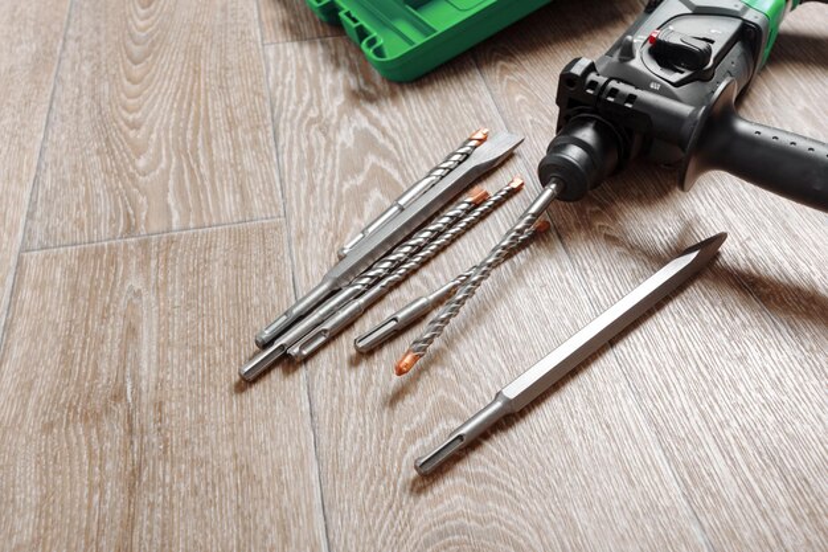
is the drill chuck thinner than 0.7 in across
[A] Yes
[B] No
[B] No

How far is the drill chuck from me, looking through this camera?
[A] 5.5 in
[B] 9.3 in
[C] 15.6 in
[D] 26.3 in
[D] 26.3 in

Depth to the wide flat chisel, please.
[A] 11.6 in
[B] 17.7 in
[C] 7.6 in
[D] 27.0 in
[D] 27.0 in

